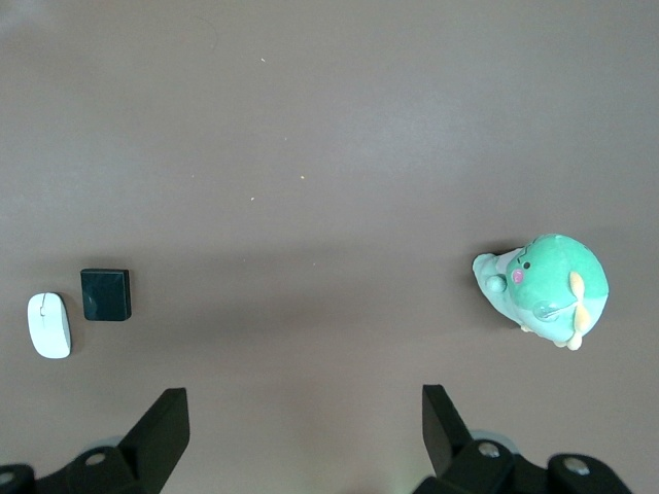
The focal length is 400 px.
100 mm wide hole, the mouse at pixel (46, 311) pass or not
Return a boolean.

true

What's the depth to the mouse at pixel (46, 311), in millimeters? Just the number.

644

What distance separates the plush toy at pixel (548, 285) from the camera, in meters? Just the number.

0.429

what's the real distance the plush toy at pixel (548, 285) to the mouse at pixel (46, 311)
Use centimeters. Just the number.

73.5

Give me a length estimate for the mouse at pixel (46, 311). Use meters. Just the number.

0.110

